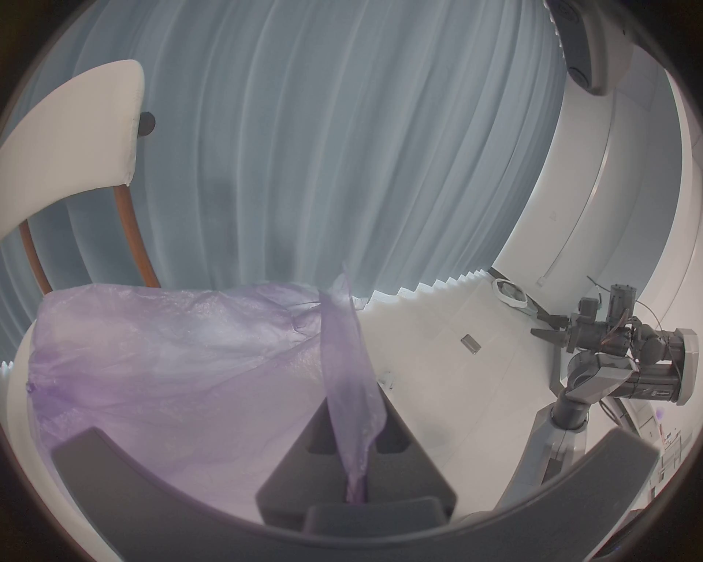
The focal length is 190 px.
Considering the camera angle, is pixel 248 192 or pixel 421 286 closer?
pixel 248 192

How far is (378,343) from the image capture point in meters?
0.83

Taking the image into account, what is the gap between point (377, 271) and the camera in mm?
859

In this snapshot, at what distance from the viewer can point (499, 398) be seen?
690 mm

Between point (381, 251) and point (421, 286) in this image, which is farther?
point (421, 286)

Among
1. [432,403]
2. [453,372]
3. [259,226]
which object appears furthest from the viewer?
[453,372]

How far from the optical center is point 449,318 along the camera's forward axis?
3.549ft

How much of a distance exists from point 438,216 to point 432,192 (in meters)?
0.16

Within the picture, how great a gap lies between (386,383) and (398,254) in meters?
0.58

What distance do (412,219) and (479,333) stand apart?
0.84 metres

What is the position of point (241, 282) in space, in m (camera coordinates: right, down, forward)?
(-0.308, 0.003, 0.488)

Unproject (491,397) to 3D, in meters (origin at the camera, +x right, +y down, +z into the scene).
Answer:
(0.672, 0.555, 0.689)

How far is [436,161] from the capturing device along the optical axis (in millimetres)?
620

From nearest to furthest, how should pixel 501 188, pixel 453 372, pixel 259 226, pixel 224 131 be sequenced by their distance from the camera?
pixel 224 131 < pixel 259 226 < pixel 453 372 < pixel 501 188

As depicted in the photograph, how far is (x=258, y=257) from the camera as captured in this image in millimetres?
545

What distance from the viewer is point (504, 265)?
1.75 meters

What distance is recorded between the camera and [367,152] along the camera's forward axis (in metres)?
0.49

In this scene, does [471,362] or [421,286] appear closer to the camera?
[471,362]

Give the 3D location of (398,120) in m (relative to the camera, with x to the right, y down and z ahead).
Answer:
(0.132, -0.452, 0.426)

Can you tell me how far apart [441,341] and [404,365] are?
303 millimetres

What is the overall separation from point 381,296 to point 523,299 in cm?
155.5

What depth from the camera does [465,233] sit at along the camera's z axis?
1103 millimetres

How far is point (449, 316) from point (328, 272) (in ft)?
2.75
